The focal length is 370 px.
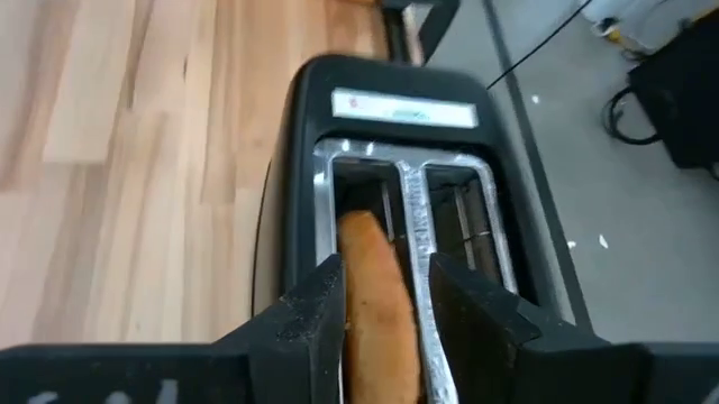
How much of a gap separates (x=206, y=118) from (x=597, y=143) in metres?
1.97

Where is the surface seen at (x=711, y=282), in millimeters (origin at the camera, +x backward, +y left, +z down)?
(-1607, -1580, 346)

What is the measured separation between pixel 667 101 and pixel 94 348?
93.24 inches

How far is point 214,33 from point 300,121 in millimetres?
269

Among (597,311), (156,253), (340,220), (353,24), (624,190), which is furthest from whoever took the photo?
(624,190)

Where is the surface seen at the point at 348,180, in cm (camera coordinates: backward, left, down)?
(-17.1, 0.3, -1.1)

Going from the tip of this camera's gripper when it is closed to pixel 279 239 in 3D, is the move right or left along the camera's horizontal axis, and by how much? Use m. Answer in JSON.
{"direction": "left", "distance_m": 0.040}

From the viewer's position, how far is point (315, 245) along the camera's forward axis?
142 millimetres

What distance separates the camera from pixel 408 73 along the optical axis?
0.19m

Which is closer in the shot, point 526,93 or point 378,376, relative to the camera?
point 378,376

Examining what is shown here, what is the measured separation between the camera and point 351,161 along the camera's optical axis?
164 millimetres

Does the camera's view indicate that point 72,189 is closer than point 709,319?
Yes

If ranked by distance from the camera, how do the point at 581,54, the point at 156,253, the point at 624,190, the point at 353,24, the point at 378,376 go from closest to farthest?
the point at 378,376 < the point at 156,253 < the point at 353,24 < the point at 624,190 < the point at 581,54

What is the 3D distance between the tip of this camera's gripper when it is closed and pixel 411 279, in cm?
4.8

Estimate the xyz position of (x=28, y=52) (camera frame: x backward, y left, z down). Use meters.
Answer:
(-0.302, 0.274, -0.127)

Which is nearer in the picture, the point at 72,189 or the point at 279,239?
the point at 279,239

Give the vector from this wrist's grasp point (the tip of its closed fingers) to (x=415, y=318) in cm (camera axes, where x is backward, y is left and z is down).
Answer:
(-3.8, -1.3, 2.7)

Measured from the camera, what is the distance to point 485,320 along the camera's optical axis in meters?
0.07

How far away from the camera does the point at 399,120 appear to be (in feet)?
0.57

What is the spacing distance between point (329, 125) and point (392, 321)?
3.44 inches

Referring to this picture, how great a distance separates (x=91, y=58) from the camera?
315mm

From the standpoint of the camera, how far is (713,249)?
66.59 inches

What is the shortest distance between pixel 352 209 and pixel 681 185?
7.605ft

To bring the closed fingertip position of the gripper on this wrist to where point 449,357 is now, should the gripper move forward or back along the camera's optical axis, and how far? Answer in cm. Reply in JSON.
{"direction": "back", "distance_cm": 1.9}

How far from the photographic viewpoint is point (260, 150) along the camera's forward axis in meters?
0.33

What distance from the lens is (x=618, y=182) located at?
170.6 cm

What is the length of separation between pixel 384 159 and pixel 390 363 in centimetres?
8.7
